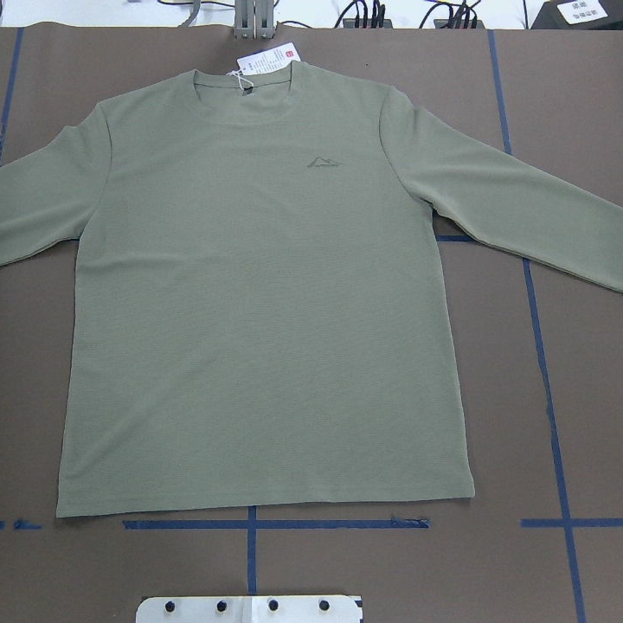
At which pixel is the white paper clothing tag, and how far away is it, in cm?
(281, 55), 102.1 cm
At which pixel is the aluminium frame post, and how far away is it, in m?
(253, 19), 0.991 m
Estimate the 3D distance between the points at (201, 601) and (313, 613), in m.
0.132
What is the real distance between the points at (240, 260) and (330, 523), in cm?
38.1
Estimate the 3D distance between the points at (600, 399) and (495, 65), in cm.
57.4
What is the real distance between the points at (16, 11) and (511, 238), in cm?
102.6
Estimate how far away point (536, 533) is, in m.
0.757
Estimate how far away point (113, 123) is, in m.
0.956
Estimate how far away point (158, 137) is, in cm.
96.0
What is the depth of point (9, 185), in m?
0.925
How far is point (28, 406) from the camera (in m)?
0.807
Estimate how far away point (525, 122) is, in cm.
97.7
